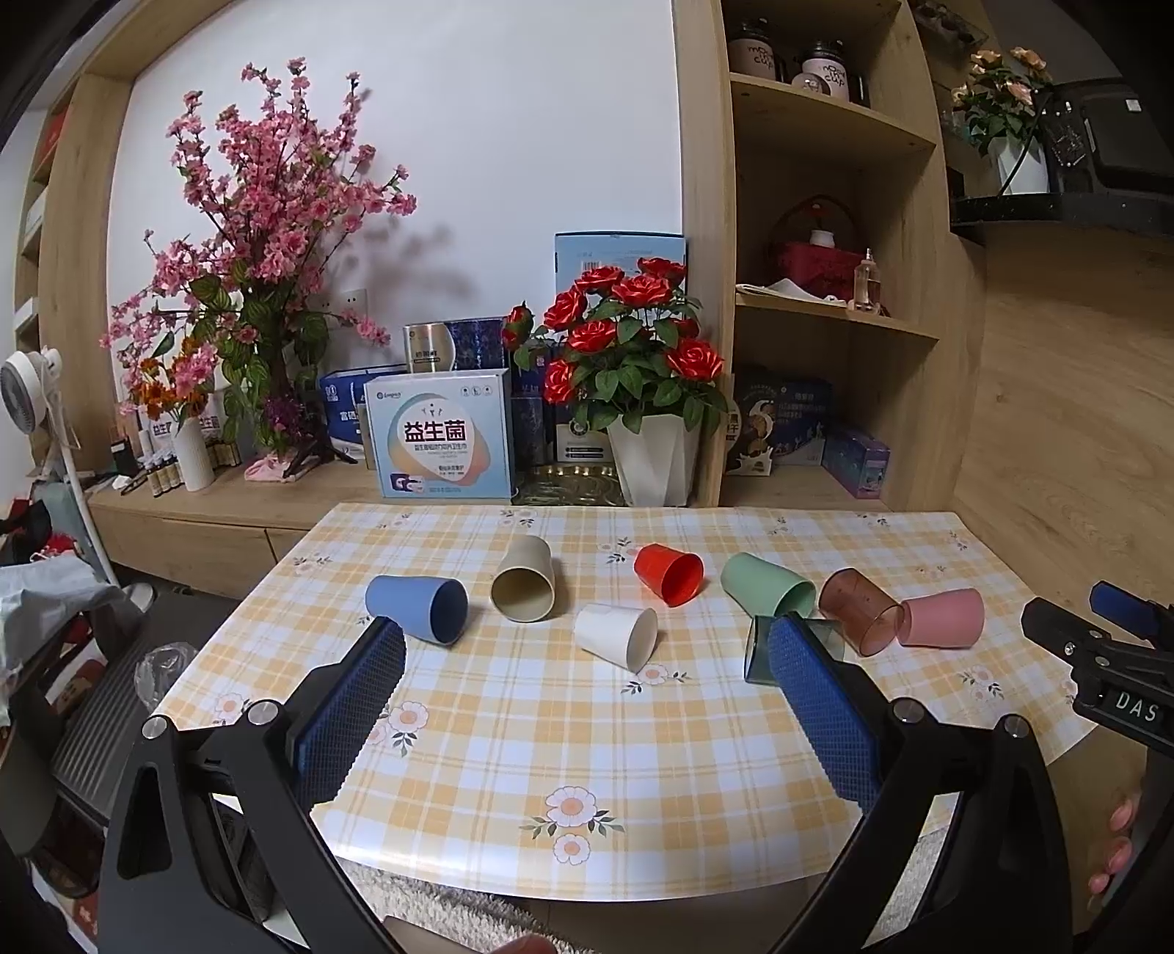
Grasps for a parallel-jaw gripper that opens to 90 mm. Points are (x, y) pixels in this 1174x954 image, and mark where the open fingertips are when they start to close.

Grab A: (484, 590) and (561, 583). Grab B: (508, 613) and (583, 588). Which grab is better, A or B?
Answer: A

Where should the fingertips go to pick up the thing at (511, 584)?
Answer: [[487, 583], [558, 562]]

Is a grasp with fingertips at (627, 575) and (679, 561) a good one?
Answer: Yes

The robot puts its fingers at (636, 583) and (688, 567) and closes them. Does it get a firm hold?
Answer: No

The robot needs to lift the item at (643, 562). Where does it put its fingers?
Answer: [[630, 556], [680, 587]]

